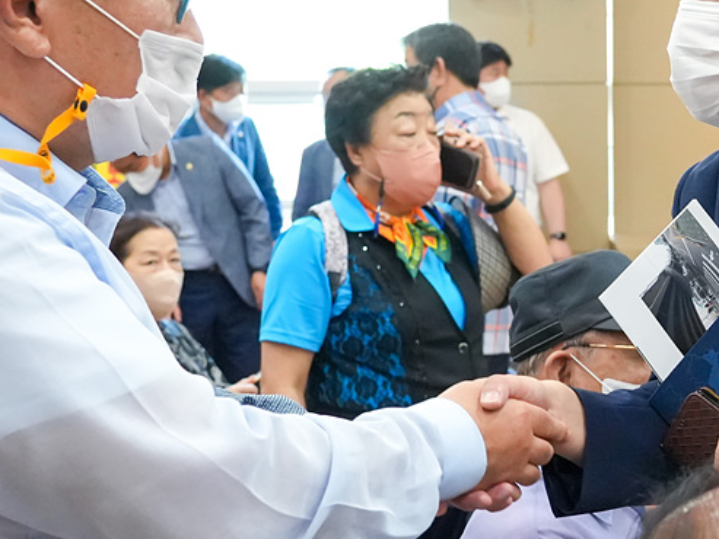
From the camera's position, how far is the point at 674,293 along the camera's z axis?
4.12 feet

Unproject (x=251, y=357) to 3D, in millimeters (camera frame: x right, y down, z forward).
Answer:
(-404, 335, 4983)

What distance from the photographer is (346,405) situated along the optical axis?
9.36ft

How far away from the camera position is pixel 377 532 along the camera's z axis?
991 mm

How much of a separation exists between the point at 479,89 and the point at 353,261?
2.28 meters

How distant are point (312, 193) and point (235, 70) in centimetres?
84

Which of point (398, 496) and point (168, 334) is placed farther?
point (168, 334)

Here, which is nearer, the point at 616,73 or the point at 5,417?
the point at 5,417

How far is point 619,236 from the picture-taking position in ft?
20.4

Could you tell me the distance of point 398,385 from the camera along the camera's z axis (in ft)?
9.32

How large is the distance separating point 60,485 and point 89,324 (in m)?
0.11

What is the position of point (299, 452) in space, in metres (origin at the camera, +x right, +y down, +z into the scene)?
(-0.04, 0.13, 0.95)

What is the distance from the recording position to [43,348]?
870 millimetres

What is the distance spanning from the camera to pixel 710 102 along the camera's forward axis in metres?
1.40

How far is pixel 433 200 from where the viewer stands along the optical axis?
10.5 feet

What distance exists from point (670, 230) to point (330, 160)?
3.49m

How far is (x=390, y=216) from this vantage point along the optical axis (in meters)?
2.93

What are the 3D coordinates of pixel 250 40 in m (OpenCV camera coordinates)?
(-0.55, -1.17, 6.62)

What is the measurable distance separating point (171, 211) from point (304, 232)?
6.85 ft

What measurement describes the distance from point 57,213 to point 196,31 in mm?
288

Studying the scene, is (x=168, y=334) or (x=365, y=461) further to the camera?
(x=168, y=334)

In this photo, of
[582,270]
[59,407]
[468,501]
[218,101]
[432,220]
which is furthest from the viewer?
[218,101]

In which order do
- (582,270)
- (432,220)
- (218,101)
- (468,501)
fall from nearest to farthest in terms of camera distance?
1. (468,501)
2. (582,270)
3. (432,220)
4. (218,101)
